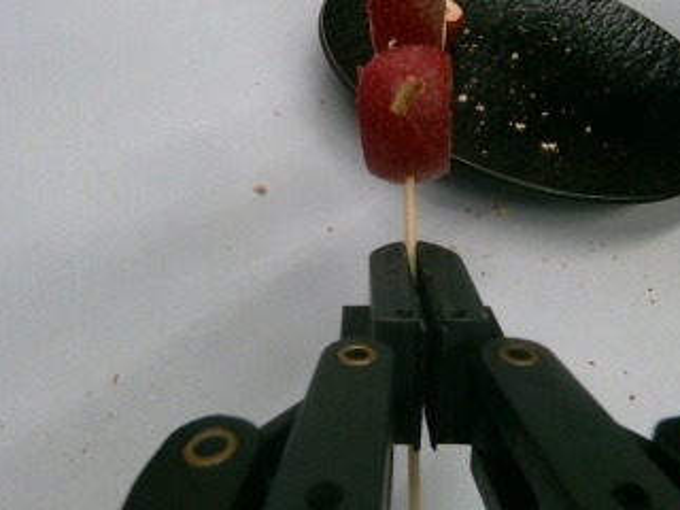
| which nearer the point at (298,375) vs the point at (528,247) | point at (298,375) |
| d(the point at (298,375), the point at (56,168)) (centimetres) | 12.2 |
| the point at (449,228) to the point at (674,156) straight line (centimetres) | 11.2 |
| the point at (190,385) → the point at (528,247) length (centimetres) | 13.1 |
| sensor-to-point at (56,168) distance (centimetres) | 17.7 |
